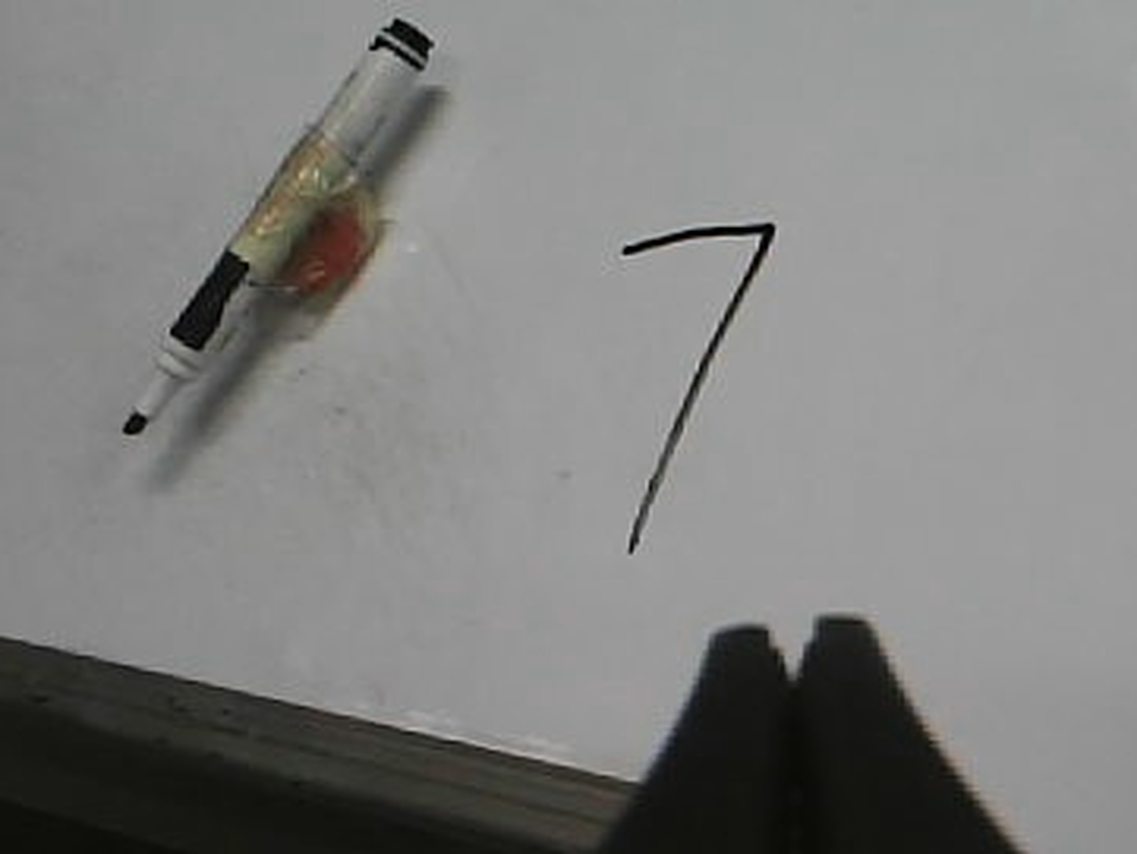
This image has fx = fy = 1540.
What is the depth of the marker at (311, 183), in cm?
42.7
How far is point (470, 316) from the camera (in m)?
0.425
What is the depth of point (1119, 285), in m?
0.357
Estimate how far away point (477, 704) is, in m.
0.385
